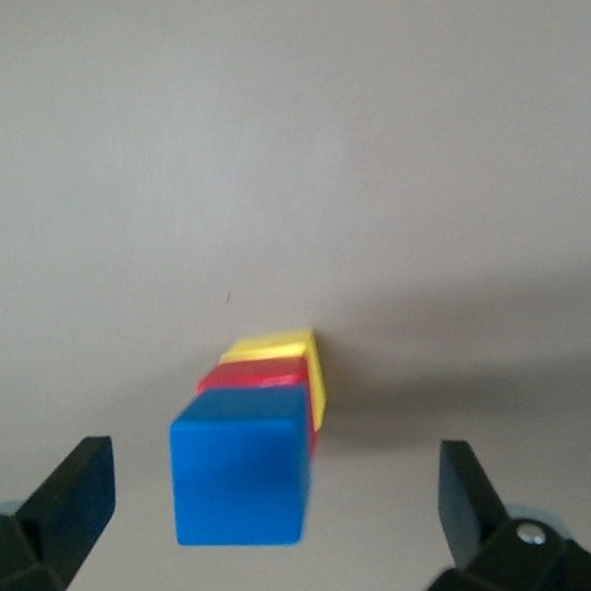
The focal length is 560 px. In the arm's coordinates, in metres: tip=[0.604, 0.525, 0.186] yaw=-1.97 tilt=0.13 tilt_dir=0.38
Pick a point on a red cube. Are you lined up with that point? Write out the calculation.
Red cube: pixel (261, 379)
Going straight down, the gripper lands at: (302, 403)
Gap right in the picture: about -0.023 m
Gap up in the picture: about 0.000 m
Picture right, in the arm's axes = (cos(yaw), sin(yaw)) = (cos(-1.97), sin(-1.97)) = (-0.389, -0.921)
Picture up, in the arm's axes = (-sin(yaw), cos(yaw)) = (0.921, -0.389)
Move = gap right * picture right + gap up * picture up = -0.023 * (-0.389, -0.921) + 0.000 * (0.921, -0.389) = (0.009, 0.021) m
Target = tip + move = (0.604, 0.525) + (0.009, 0.021) = (0.613, 0.546) m
Length of the move = sqrt(0.009^2 + 0.021^2) = 0.023 m
Lined up (within 0.02 m)? 0.023 >= 0.02, so no
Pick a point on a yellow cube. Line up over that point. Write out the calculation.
Yellow cube: pixel (281, 349)
Going straight down, the gripper lands at: (302, 403)
Gap right in the picture: about -0.023 m
Gap up in the picture: about 0.002 m
Picture right, in the arm's axes = (cos(yaw), sin(yaw)) = (cos(-1.97), sin(-1.97)) = (-0.389, -0.921)
Picture up, in the arm's axes = (-sin(yaw), cos(yaw)) = (0.921, -0.389)
Move = gap right * picture right + gap up * picture up = -0.023 * (-0.389, -0.921) + 0.002 * (0.921, -0.389) = (0.011, 0.020) m
Target = tip + move = (0.604, 0.525) + (0.011, 0.020) = (0.615, 0.545) m
Length of the move = sqrt(0.011^2 + 0.020^2) = 0.023 m
Already lined up (within 0.02 m)? 0.023 >= 0.02, so no
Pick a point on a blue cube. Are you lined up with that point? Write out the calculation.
Blue cube: pixel (243, 482)
Going straight down, the gripper lands at: (302, 403)
Gap right in the picture: about -0.021 m
Gap up in the picture: about -0.025 m
Picture right, in the arm's axes = (cos(yaw), sin(yaw)) = (cos(-1.97), sin(-1.97)) = (-0.389, -0.921)
Picture up, in the arm's axes = (-sin(yaw), cos(yaw)) = (0.921, -0.389)
Move = gap right * picture right + gap up * picture up = -0.021 * (-0.389, -0.921) + (-0.025) * (0.921, -0.389) = (-0.015, 0.029) m
Target = tip + move = (0.604, 0.525) + (-0.015, 0.029) = (0.589, 0.554) m
Length of the move = sqrt((-0.015)^2 + 0.029^2) = 0.033 m
Lined up (within 0.02 m)? 0.033 >= 0.02, so no
